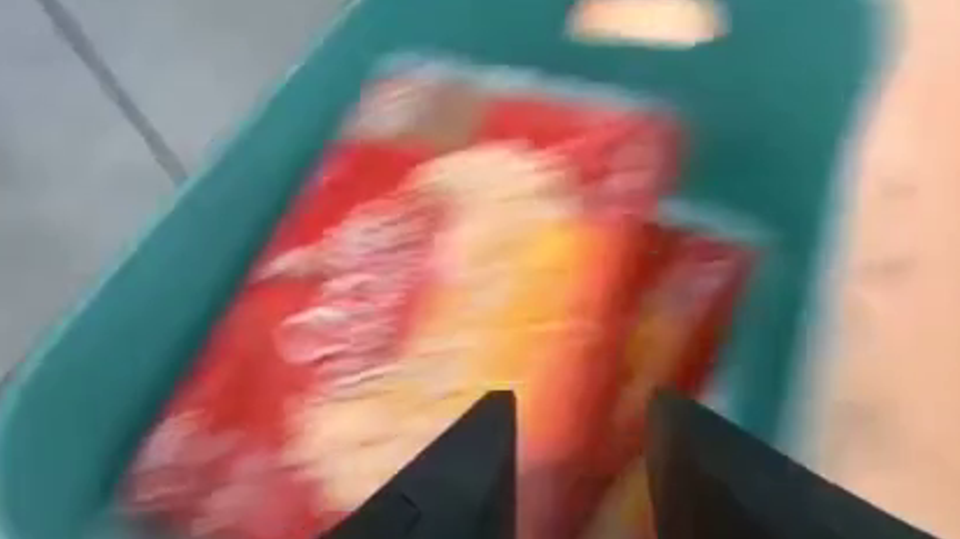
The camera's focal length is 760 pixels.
Relative to my fingertips, how far to the side is the basket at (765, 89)? right 8.8 cm
Relative to my fingertips, how far to the side is the popcorn bag at (459, 138)? left 2.8 cm
As the gripper's camera sees it, which way, up or down, to aim at the popcorn bag at (459, 138)? up
